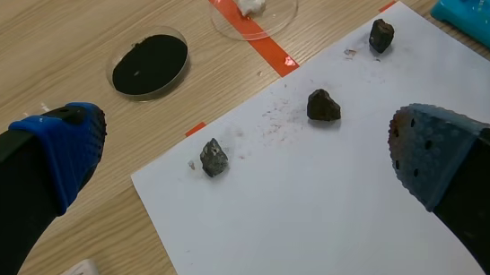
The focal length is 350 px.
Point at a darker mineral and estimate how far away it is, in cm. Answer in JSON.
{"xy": [321, 108], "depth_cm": 27.9}
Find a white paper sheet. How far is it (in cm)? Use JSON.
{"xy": [307, 236], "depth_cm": 25.0}
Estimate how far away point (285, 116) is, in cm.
30.1
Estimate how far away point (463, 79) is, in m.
0.28
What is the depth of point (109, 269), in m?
0.27
